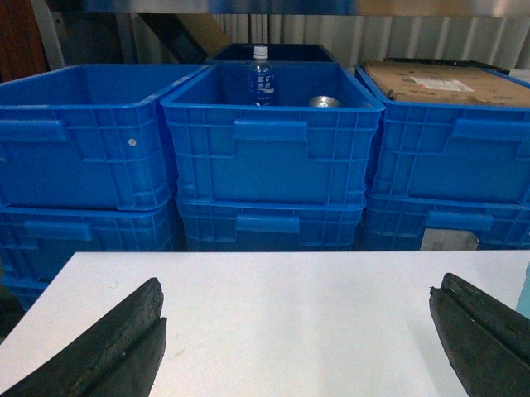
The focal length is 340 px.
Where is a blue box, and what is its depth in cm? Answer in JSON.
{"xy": [291, 152], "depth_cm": 48.6}
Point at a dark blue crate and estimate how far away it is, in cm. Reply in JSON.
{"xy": [440, 152], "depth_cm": 51.3}
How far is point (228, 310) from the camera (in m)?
0.41
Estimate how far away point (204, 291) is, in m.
0.44
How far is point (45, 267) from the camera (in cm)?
57.1
